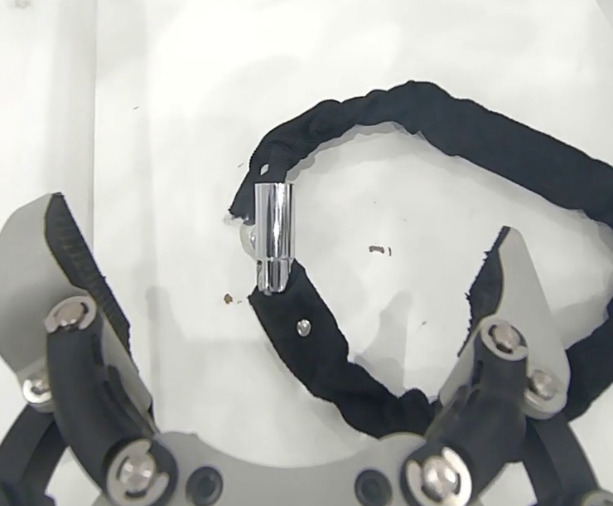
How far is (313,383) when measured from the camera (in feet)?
0.600

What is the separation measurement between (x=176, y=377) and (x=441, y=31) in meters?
0.268

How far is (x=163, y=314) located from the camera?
20.0 cm

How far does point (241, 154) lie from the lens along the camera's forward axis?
0.226 meters

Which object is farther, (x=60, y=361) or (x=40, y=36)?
(x=40, y=36)

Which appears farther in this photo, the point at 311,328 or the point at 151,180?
the point at 151,180

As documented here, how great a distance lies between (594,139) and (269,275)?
217 millimetres

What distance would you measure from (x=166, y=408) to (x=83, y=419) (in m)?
0.126

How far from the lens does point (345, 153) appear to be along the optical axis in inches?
8.98

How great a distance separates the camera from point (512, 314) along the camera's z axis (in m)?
0.095

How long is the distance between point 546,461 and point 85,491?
179 millimetres

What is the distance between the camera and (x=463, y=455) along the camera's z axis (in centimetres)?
7.1

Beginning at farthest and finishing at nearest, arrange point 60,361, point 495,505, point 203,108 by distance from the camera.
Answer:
point 203,108 > point 495,505 > point 60,361

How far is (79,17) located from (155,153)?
0.349 ft

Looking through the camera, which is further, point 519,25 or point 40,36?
point 519,25

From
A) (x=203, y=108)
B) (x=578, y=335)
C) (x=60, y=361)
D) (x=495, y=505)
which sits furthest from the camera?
(x=203, y=108)

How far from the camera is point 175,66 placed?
0.796 ft

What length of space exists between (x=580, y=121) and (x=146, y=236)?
270 mm

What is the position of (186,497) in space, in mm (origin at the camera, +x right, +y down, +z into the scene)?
(-18, 37, 62)

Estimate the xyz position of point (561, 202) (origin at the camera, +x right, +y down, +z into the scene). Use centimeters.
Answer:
(14.1, -2.7, 21.8)

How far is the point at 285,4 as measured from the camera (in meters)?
0.260

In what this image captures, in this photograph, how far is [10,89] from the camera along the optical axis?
0.645 feet

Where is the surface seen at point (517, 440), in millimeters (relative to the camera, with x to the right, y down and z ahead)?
(39, 34, 76)
